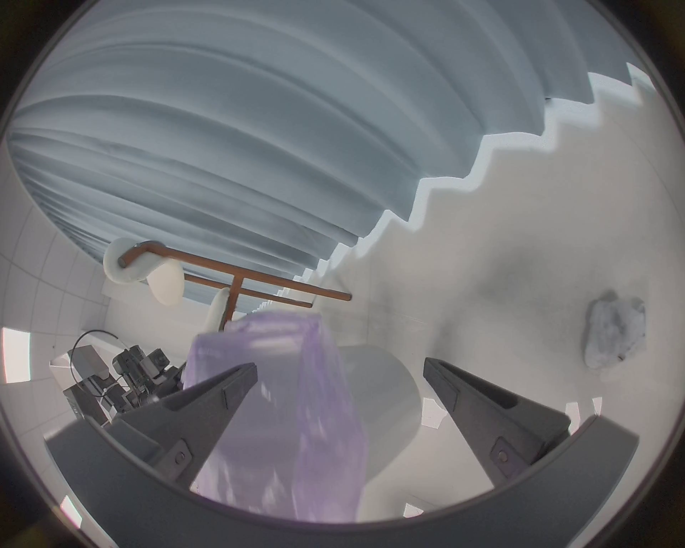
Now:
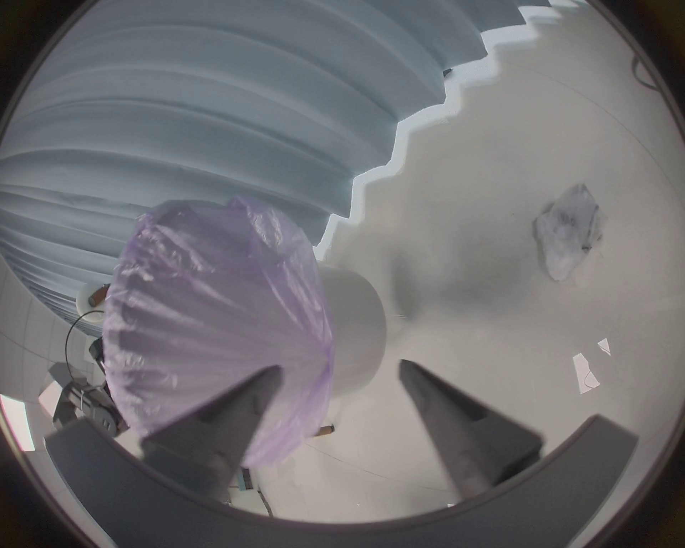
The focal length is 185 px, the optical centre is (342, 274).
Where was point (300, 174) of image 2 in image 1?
[368, 164]
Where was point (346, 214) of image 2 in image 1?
[405, 216]
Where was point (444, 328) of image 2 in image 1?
[476, 364]
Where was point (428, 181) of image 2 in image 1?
[503, 213]
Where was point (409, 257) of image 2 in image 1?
[462, 285]
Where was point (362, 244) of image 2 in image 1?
[414, 252]
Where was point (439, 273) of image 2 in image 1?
[488, 313]
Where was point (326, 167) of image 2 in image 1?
[396, 161]
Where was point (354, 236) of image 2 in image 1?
[407, 239]
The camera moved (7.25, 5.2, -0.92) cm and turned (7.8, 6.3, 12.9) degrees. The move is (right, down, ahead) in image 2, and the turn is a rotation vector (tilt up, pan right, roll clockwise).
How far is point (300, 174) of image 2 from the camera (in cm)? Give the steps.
In image 1: (368, 164)
Lens distortion: too large to triangulate
Estimated depth ≈ 43.6 cm
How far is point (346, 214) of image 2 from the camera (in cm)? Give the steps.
In image 1: (405, 216)
Lens distortion: small
Corrected for the turn = (405, 216) rotated by (-7.8, -6.3, -12.9) degrees = (371, 234)
Parallax in x = 371 - 346 = 25 px
Pixels from centre = 371 - 342 = 29 px
Depth = (focal length × move right - pixels from centre × move ahead) / parallax = (185 × 7.25 - 29 × (-0.92)) / 25 = (1341.25 - (-26.68)) / 25 = 1367.93 / 25 = 54.7 cm
